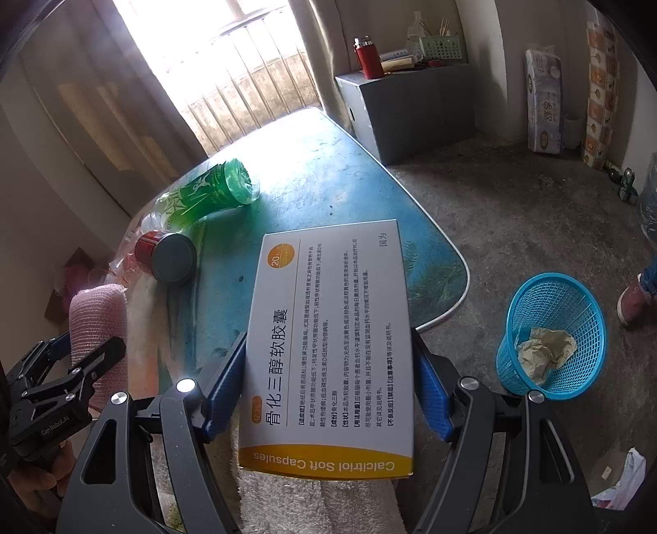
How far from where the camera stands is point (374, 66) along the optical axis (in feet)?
2.346

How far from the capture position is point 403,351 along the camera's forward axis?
3.42 inches

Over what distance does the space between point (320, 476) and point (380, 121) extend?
1.076 metres

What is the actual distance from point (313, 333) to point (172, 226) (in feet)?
1.072

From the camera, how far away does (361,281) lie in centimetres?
10.3

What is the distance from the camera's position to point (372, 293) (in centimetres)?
10.0

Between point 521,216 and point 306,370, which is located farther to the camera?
point 521,216

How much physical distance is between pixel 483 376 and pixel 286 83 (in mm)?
2288

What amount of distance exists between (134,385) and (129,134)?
46.49 inches

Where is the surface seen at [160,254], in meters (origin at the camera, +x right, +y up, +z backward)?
(-0.188, 0.020, -0.242)

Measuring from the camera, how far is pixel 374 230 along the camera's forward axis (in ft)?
0.373

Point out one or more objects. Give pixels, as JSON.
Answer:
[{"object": "blue basket", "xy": [554, 329]}]

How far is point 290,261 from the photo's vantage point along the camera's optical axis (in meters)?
0.115

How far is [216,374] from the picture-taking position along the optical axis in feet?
0.264

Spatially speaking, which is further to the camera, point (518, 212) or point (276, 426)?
point (518, 212)

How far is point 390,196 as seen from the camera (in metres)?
0.246

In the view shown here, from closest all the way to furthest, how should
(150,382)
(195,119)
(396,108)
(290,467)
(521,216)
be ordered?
(290,467) < (150,382) < (521,216) < (396,108) < (195,119)

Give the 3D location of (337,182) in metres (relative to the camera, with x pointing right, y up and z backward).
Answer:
(0.013, 0.106, -0.289)
